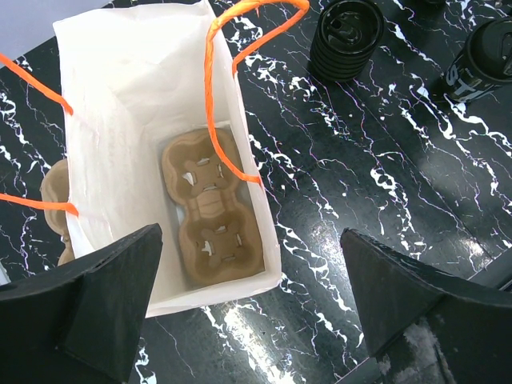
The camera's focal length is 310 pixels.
The fingertips lie closer to one of the black coffee cup @ [349, 32] and the orange handle @ [68, 207]: the orange handle.
Taken left-right from the claw, the black lid @ [491, 47] is located 29cm right.
The along-axis distance from the fingertips to the black lid @ [491, 47] works out to 30cm.
With respect to the gripper tips, the lateral displacement of the bag @ [136, 91] is 12cm left.
Seen from the camera, the bag @ [136, 91] lies at a depth of 32cm.
